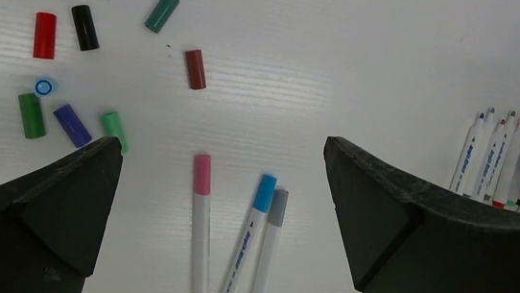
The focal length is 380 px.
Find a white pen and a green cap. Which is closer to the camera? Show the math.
White pen: pixel (279, 200), depth ≈ 32.8 cm
Green cap: pixel (35, 130), depth ≈ 24.7 cm
Comparison: 24.7 < 32.8
Closer: green cap
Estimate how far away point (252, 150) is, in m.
0.319
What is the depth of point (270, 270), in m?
0.332
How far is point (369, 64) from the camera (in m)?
0.359
